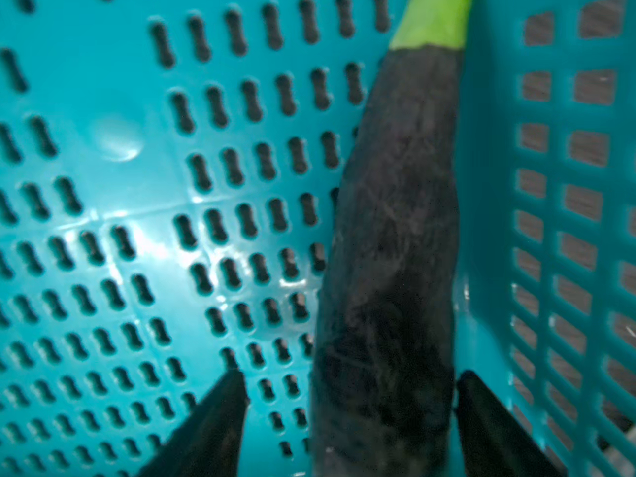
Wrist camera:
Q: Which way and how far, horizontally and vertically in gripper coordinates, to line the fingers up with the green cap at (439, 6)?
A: Right by 0.017 m; up by 0.090 m.
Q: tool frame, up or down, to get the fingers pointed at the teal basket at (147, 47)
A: Up.
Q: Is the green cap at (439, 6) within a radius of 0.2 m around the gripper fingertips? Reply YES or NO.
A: YES.
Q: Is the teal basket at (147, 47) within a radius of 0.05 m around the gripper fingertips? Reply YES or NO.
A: NO.
